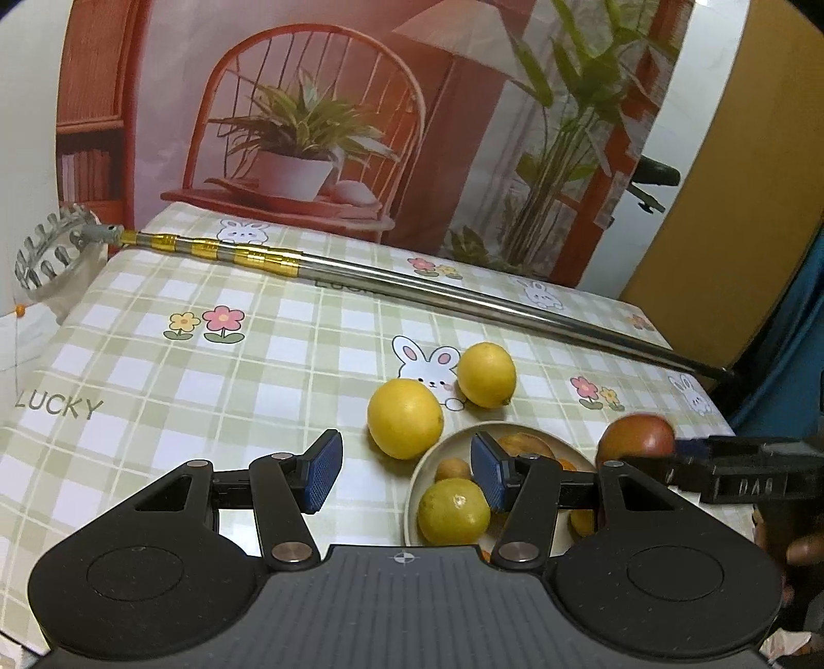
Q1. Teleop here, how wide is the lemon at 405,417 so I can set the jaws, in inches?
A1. It's about 2.0 inches across.

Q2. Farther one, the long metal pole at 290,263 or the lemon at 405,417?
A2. The long metal pole, I'd say.

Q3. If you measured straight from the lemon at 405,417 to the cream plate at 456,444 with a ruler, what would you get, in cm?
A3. 5.4 centimeters

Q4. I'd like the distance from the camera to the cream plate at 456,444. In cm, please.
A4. Roughly 27.9 centimeters.

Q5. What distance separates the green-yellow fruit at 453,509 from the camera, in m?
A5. Estimated at 0.206 meters.

